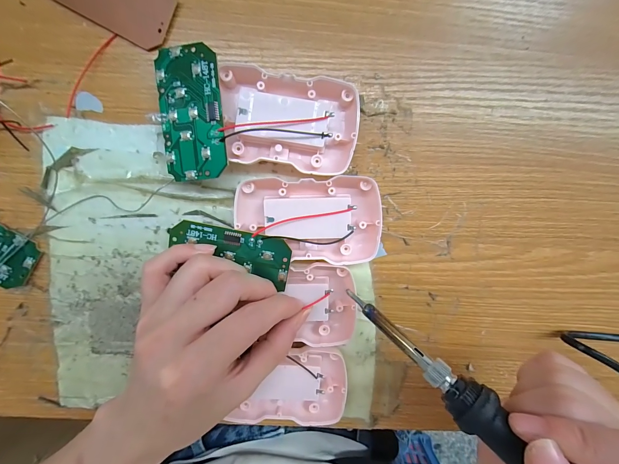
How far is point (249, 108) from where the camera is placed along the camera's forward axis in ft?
0.54

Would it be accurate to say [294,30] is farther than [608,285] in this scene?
No

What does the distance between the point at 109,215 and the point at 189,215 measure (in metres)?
0.05

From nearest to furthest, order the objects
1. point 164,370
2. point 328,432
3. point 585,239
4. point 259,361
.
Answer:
point 164,370
point 259,361
point 585,239
point 328,432

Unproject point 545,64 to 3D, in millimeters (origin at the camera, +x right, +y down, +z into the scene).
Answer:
(149, -106, 176)

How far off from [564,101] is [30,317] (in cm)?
38.9

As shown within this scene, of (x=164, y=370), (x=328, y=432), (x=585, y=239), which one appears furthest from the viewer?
(x=328, y=432)

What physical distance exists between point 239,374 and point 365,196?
13.0 centimetres

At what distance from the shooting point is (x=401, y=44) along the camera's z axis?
6.81 inches

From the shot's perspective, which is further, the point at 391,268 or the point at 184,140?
the point at 391,268

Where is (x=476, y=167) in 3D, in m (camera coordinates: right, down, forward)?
(0.111, -0.043, 0.186)

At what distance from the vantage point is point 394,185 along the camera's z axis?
187mm

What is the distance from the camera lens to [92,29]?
170 mm

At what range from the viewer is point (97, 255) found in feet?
0.62

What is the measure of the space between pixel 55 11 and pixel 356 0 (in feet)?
0.59

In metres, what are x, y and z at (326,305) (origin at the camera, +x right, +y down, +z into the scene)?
(0.011, 0.048, 0.183)

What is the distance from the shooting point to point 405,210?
0.624 feet

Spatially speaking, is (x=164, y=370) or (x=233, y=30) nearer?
(x=164, y=370)

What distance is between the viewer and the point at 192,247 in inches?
6.37

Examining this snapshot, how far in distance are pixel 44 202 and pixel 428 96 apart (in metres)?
0.26

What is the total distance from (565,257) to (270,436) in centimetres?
26.6

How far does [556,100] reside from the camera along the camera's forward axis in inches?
7.09

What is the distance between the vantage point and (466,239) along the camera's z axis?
19.4 centimetres
